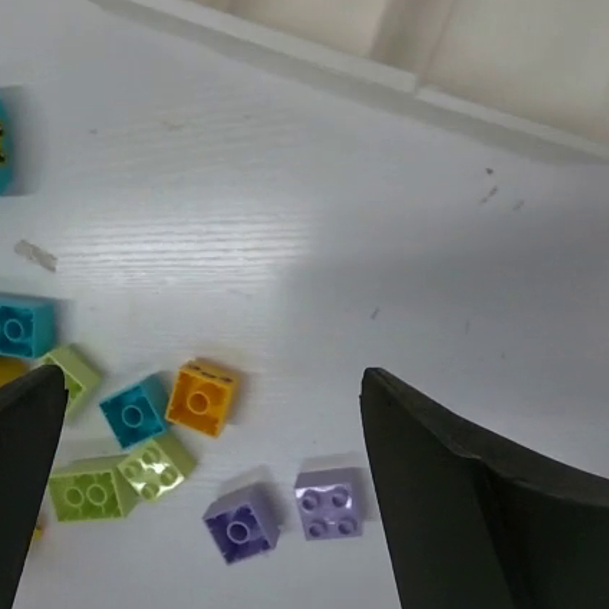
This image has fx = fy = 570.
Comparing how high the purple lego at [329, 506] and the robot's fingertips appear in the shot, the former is lower.
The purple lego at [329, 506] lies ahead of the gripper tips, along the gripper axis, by 3 cm.
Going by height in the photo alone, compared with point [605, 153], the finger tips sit lower.
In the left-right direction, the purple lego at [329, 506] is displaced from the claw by 6 cm right.
